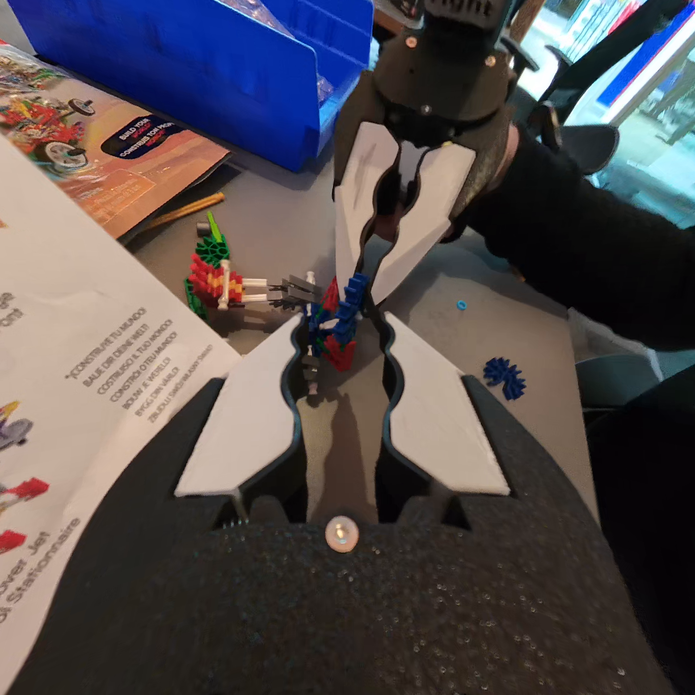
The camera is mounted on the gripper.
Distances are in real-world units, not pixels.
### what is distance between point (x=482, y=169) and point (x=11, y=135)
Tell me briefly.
Around 334 millimetres, point to point.

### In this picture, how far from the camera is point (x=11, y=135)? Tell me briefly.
Somewhere near 218 millimetres.

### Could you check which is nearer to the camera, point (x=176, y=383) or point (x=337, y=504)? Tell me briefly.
I'd say point (x=176, y=383).

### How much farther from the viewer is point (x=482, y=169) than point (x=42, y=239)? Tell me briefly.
Roughly 81 millimetres.

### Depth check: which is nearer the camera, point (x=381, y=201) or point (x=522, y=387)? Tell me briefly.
Point (x=381, y=201) is nearer.

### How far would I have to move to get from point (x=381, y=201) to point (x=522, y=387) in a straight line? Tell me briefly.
It's about 193 millimetres.

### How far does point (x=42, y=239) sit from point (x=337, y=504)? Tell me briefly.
170 millimetres or so.

